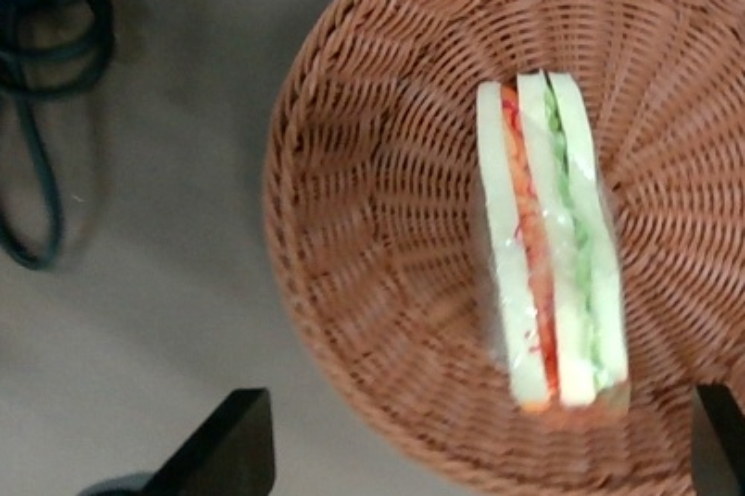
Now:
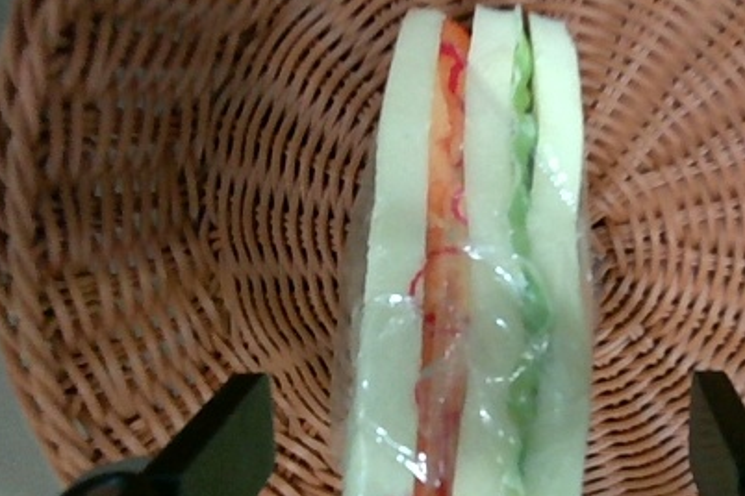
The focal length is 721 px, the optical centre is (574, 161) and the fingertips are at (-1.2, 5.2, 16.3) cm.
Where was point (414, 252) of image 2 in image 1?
[512, 218]
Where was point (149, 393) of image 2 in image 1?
[372, 339]
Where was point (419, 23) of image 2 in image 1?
[487, 92]
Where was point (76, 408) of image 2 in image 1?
[338, 351]
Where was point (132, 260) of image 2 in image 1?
[347, 261]
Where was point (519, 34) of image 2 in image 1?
[545, 86]
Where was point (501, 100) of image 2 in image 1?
[542, 127]
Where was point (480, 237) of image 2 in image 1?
[545, 203]
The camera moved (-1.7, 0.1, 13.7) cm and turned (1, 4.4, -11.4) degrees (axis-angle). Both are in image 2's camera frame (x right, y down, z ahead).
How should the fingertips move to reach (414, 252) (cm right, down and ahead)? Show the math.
Same point in image 1: (512, 218)
Lens distortion: small
With the camera's turn undone = (512, 218) rotated by (-1, -4.4, 11.4) degrees = (445, 212)
Shift in y = 212 - 252 = -40 px
Pixels from centre = 212 - 161 = 51 px
Depth = (focal length × move down - pixels from centre × move ahead) / shift = (721 × 0.1 - 51 × 13.7) / (-40) = (72.1 - 698.7) / (-40) = -626.6 / (-40) = 15.7 cm
Right of the camera = (x - centre x) × depth / focal length = (414 - 574) × 15.7 / 721 = -3.5 cm
Down from the camera = (y - centre y) × depth / focal length = (252 - 161) × 15.7 / 721 = 2.0 cm
From the fingertips = (right, down, depth) - fingertips = (-3.5, 2.0, 15.7) - (-1.2, 5.2, 16.3) = (-2.3, -3.2, -0.6) cm
Between the fingers? no
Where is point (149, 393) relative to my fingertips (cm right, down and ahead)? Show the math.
Same point in image 1: (372, 339)
Lens distortion: small
With the camera's turn undone = (372, 339) rotated by (-1, -4.4, 11.4) degrees = (276, 307)
Shift in x = 276 - 149 = 127 px
Pixels from centre = 276 - 574 = -298 px
Depth = (focal length × move right - pixels from centre × move ahead) / shift = (721 × (-1.7) - (-298) × 13.7) / 127 = (-1225.7 - (-4082.6)) / 127 = 2856.9 / 127 = 22.5 cm
Right of the camera = (x - centre x) × depth / focal length = (149 - 574) × 22.5 / 721 = -13.3 cm
Down from the camera = (y - centre y) × depth / focal length = (393 - 161) × 22.5 / 721 = 7.2 cm
From the fingertips = (right, down, depth) - fingertips = (-13.3, 7.2, 22.5) - (-1.2, 5.2, 16.3) = (-12.1, 2.0, 6.2) cm
Between the fingers? no
